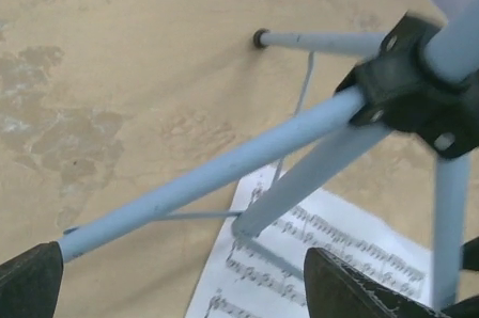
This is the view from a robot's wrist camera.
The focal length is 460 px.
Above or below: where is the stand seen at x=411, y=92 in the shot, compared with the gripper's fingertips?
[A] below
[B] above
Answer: B
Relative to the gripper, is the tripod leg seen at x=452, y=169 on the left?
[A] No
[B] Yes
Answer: A
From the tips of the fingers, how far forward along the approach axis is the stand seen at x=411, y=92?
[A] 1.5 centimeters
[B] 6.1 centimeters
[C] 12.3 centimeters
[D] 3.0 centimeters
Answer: B
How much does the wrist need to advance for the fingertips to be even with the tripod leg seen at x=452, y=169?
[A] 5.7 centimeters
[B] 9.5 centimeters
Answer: A
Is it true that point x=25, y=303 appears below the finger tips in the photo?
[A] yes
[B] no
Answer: A
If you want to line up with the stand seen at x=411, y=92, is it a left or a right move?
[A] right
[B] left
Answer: A
